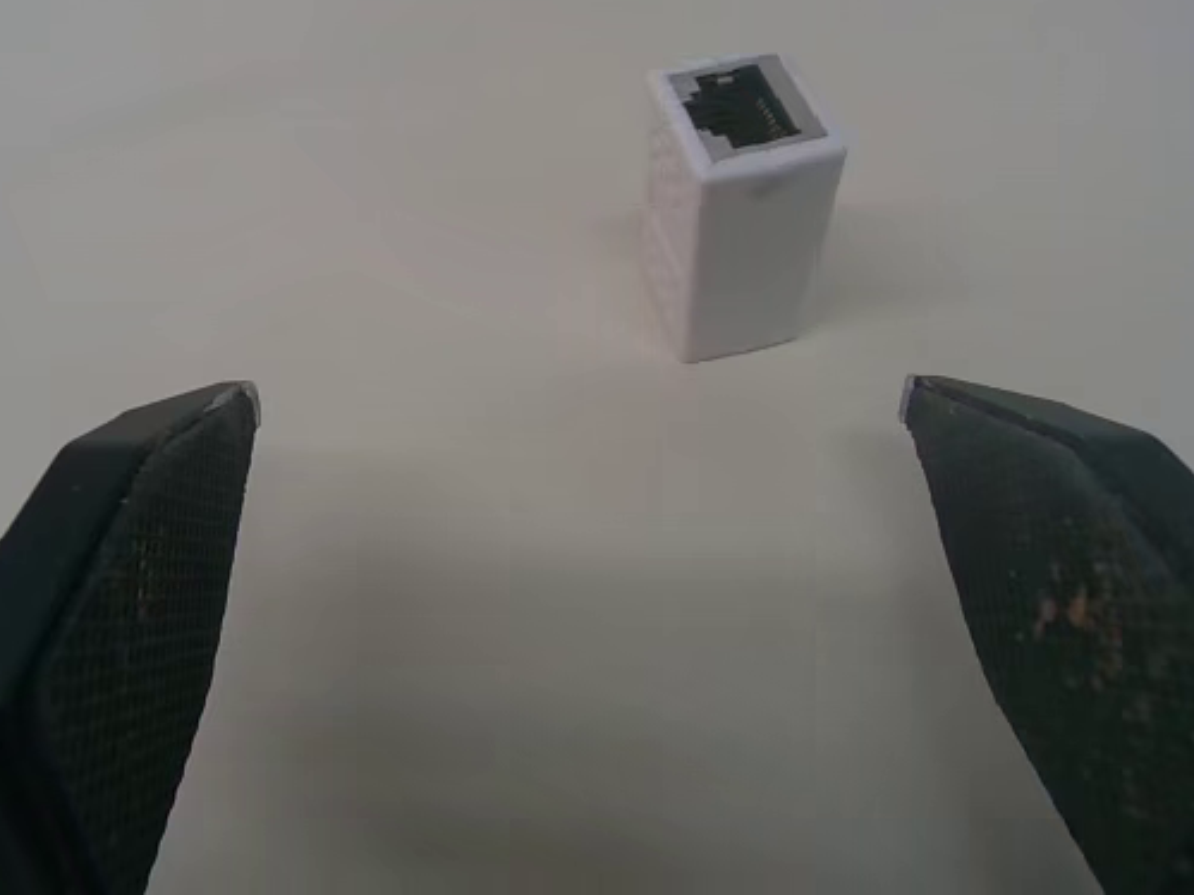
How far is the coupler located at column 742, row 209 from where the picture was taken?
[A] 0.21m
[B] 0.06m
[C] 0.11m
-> C
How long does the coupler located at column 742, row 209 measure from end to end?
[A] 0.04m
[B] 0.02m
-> A
